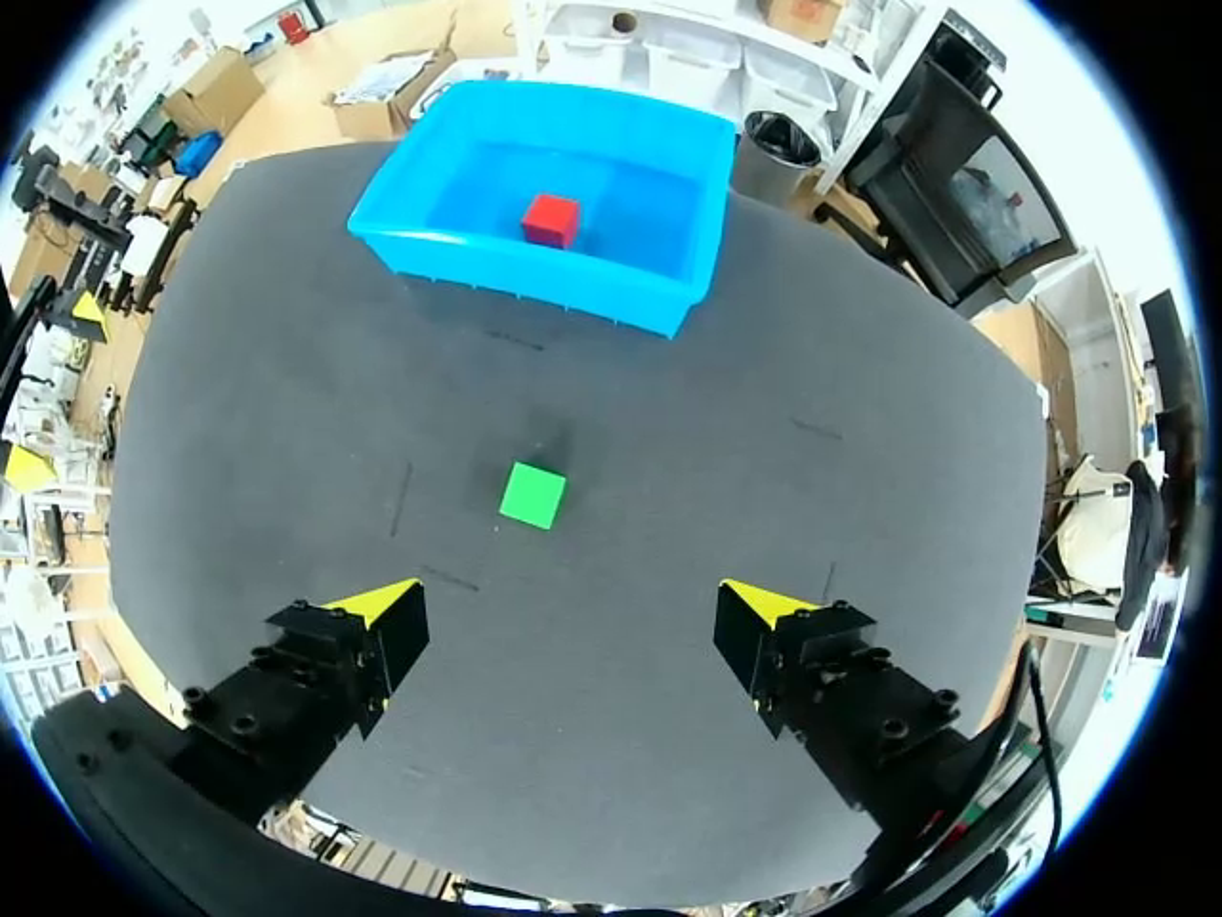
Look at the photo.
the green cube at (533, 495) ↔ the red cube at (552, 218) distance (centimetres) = 17.6
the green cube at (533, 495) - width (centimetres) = 3.0
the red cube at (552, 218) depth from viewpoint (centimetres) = 23.4
